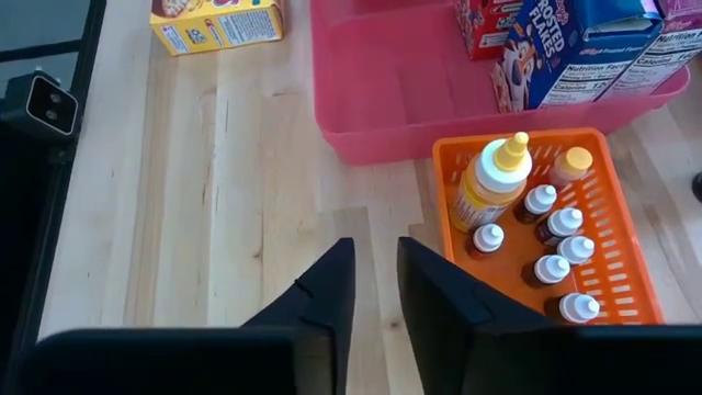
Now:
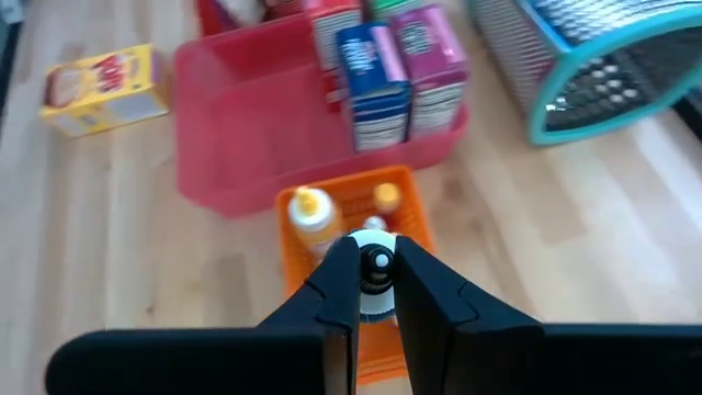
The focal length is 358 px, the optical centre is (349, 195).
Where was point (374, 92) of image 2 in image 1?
[612, 25]
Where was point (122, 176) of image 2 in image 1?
[228, 103]
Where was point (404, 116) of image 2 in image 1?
[627, 65]
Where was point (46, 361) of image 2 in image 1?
[146, 292]
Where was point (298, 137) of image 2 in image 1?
[434, 84]
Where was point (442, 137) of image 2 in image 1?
[646, 101]
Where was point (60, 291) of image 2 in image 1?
[160, 220]
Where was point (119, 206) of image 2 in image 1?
[224, 136]
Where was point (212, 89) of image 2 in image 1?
[334, 17]
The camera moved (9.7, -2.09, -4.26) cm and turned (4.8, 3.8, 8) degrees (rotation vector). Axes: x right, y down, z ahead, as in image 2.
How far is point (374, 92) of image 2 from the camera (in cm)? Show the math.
Same point in image 1: (612, 25)
Lens distortion: small
Corrected for the turn = (612, 25) rotated by (-4.8, -3.8, -8) degrees = (547, 36)
Shift in x = 547 - 374 = 173 px
Pixels from centre = 547 - 349 = 198 px
Depth = (focal length · move right - pixels from centre · move ahead) / shift = (358 · 9.7 - 198 · (-4.26)) / 173 = (3472.6 - (-843.48)) / 173 = 4316.08 / 173 = 24.9 cm
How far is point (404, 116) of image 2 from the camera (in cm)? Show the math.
Same point in image 1: (627, 65)
Lens distortion: small
Corrected for the turn = (627, 65) rotated by (-4.8, -3.8, -8) degrees = (567, 70)
Shift in x = 567 - 404 = 163 px
Pixels from centre = 567 - 349 = 218 px
Depth = (focal length · move right - pixels from centre · move ahead) / shift = (358 · 9.7 - 218 · (-4.26)) / 163 = (3472.6 - (-928.68)) / 163 = 4401.28 / 163 = 27.0 cm
